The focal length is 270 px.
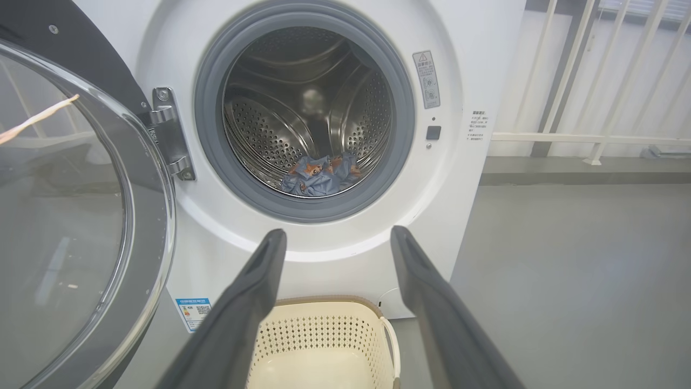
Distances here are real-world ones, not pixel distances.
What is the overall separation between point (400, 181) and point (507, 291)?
1.605ft

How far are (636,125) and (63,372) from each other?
1.976m

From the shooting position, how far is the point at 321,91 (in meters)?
0.635

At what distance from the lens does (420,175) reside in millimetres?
435

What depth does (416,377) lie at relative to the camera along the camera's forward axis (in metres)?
0.492

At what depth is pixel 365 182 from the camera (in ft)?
1.498

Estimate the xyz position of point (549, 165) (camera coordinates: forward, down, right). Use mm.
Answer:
(1327, -108, 1052)

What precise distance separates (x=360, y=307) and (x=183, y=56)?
1.590 feet

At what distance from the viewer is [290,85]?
628 mm

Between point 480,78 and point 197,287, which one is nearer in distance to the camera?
point 480,78

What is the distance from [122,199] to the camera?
0.271 m

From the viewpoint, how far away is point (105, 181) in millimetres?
252

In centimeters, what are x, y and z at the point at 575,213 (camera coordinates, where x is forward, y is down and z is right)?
(101.7, 10.7, 91.6)

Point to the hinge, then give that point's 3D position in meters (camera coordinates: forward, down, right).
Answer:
(170, 134), at (0.345, -0.068, -0.227)

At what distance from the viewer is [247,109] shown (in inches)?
24.76

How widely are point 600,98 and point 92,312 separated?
1.796 metres

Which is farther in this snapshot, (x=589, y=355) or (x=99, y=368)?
(x=589, y=355)

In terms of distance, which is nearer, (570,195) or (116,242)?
(116,242)
